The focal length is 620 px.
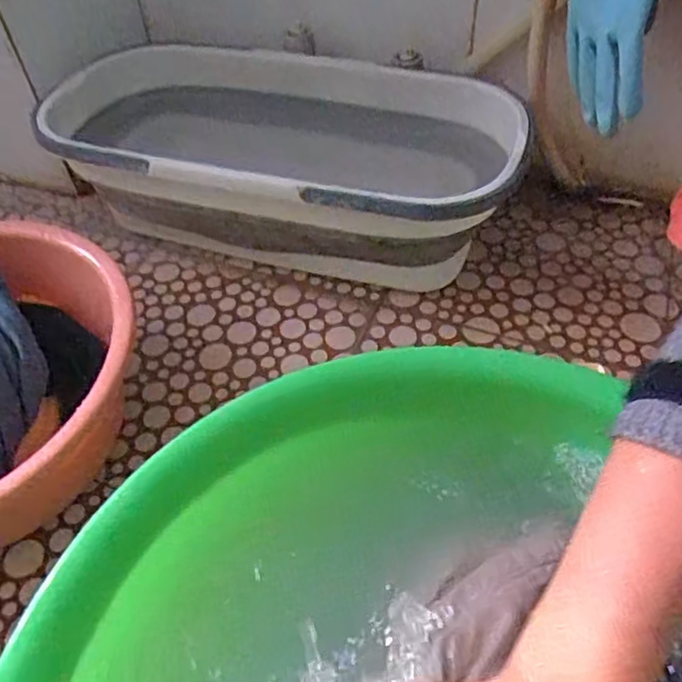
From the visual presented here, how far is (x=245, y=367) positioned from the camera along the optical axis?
66.9cm

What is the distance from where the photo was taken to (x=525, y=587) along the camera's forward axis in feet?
1.101

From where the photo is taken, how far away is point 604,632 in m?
0.249

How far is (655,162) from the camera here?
79.8 cm

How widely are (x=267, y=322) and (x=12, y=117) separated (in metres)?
0.509

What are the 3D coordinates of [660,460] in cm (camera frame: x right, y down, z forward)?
(13.9, 5.2, 27.1)

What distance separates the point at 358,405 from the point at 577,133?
1.779ft

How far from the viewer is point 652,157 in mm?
798

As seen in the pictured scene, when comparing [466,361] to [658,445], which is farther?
[466,361]

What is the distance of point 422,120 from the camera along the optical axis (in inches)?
30.05

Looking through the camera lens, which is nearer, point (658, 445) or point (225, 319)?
point (658, 445)

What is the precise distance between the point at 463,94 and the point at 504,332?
0.283 m

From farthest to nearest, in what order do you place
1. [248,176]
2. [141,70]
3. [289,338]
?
[141,70] > [289,338] > [248,176]

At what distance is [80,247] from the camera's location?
0.611 metres

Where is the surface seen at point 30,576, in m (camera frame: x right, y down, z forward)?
(-0.264, 0.200, 0.530)

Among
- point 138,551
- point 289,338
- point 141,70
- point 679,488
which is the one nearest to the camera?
point 679,488

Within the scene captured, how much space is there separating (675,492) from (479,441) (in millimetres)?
193

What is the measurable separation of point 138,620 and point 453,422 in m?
0.242

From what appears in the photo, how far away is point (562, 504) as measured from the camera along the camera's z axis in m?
0.428

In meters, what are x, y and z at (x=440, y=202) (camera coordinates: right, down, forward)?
(0.092, -0.128, 0.573)

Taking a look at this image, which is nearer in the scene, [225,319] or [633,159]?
[225,319]

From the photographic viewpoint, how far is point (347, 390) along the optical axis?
43.9 centimetres

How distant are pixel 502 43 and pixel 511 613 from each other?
690mm
